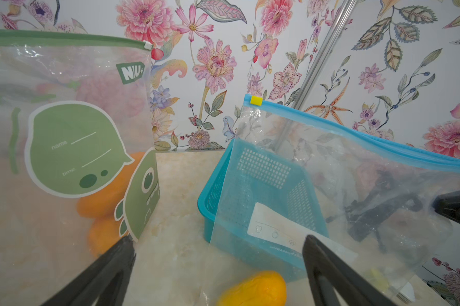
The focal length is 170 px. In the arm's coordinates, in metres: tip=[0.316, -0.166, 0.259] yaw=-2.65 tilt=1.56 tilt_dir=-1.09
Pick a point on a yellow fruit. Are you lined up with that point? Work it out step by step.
Yellow fruit: pixel (103, 237)
Going straight down, the gripper lands: below the image
Offset right in the image ~ -0.120 m
Offset up in the image ~ 0.110 m
Image right, in the arm's axes = (cos(yaw), sin(yaw)) = (cos(-2.65), sin(-2.65)) = (-0.882, -0.472)
Image up, in the arm's axes = (-sin(yaw), cos(yaw)) = (0.472, -0.882)
Move = offset right * image right + offset up * image up = -0.120 * (-0.882, -0.472) + 0.110 * (0.472, -0.882) = (0.158, -0.040) m
Target = tip + move = (0.316, -0.166) + (0.158, -0.040) = (0.474, -0.206) m
Length of the move = sqrt(0.158**2 + (-0.040)**2) = 0.163 m
Lined up (within 0.02 m)? 0.163 >= 0.02, so no
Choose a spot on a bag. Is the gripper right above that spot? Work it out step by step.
Bag: pixel (67, 186)
Going straight down, the gripper lands: below the image
Offset right in the image ~ -0.136 m
Offset up in the image ~ 0.075 m
Image right, in the arm's axes = (cos(yaw), sin(yaw)) = (cos(-2.65), sin(-2.65)) = (-0.882, -0.472)
Image up, in the arm's axes = (-sin(yaw), cos(yaw)) = (0.472, -0.882)
Move = offset right * image right + offset up * image up = -0.136 * (-0.882, -0.472) + 0.075 * (0.472, -0.882) = (0.155, -0.002) m
Target = tip + move = (0.316, -0.166) + (0.155, -0.002) = (0.471, -0.168) m
Length of the move = sqrt(0.155**2 + (-0.002)**2) = 0.155 m
Lined up (within 0.02 m)? 0.155 >= 0.02, so no
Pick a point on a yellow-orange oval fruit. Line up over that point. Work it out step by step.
Yellow-orange oval fruit: pixel (262, 290)
Going straight down, the gripper lands: below the image
Offset right in the image ~ 0.118 m
Offset up in the image ~ 0.070 m
Image right, in the arm's axes = (cos(yaw), sin(yaw)) = (cos(-2.65), sin(-2.65)) = (-0.882, -0.472)
Image up, in the arm's axes = (-sin(yaw), cos(yaw)) = (0.472, -0.882)
Move = offset right * image right + offset up * image up = 0.118 * (-0.882, -0.472) + 0.070 * (0.472, -0.882) = (-0.071, -0.117) m
Target = tip + move = (0.316, -0.166) + (-0.071, -0.117) = (0.245, -0.283) m
Length of the move = sqrt((-0.071)**2 + (-0.117)**2) = 0.137 m
Already lined up (within 0.02 m)? 0.137 >= 0.02, so no
